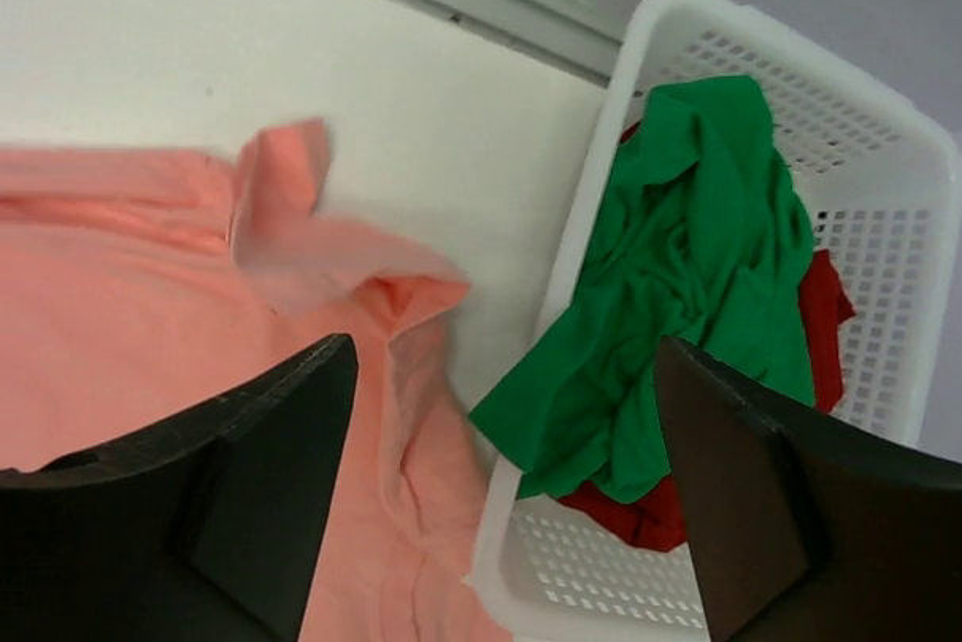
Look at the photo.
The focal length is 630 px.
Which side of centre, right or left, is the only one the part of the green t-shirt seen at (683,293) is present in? Right.
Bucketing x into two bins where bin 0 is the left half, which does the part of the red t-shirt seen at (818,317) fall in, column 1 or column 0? Column 1.
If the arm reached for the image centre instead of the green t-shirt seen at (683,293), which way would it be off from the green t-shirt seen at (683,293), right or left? Left.
